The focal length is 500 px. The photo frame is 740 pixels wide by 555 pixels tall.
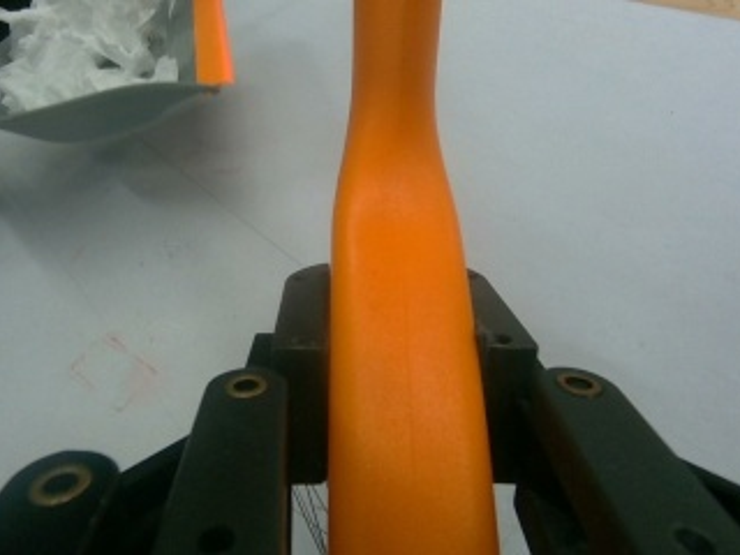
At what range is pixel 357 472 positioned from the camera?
0.228ft

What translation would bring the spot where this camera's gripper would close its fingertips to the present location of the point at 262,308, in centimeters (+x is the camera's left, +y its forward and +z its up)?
(5.3, 12.8, -0.9)

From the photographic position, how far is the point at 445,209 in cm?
9.3

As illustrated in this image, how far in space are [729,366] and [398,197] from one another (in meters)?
0.168

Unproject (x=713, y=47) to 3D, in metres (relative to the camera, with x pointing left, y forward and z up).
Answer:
(-0.204, 0.312, 0.138)

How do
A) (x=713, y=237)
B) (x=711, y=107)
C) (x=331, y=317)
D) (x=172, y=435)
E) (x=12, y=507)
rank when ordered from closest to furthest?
(x=12, y=507)
(x=331, y=317)
(x=172, y=435)
(x=713, y=237)
(x=711, y=107)

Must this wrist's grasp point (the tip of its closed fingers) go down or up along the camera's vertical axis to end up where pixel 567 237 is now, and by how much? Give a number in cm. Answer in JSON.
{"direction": "up", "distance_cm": 2.5}

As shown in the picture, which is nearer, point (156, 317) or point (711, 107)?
point (156, 317)

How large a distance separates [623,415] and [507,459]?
20 millimetres

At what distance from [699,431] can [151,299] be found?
0.244 metres

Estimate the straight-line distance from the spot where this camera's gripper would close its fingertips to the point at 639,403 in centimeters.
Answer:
12.9

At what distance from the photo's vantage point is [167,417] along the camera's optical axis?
21.2cm

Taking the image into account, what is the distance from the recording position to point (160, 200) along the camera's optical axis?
0.305 metres

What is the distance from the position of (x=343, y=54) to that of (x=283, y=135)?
97 mm

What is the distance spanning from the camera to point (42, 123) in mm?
233

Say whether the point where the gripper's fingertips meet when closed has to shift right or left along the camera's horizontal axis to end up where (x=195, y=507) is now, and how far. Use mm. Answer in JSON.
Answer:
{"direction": "left", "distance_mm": 19}

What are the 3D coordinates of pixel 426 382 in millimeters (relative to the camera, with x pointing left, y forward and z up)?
(-8, 75, -16)

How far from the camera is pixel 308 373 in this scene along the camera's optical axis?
7.8 centimetres

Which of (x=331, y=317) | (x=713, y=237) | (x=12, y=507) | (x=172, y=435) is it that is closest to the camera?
(x=12, y=507)

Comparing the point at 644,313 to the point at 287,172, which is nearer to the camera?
the point at 644,313

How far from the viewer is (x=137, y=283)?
0.264 m

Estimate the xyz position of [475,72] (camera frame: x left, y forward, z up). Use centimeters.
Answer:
(-6.9, 33.4, 13.5)

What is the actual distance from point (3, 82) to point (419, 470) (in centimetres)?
29.2

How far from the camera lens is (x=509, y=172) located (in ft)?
0.894

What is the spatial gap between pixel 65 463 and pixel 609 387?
0.072 meters

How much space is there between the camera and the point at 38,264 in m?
0.285

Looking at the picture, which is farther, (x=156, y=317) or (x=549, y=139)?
(x=549, y=139)
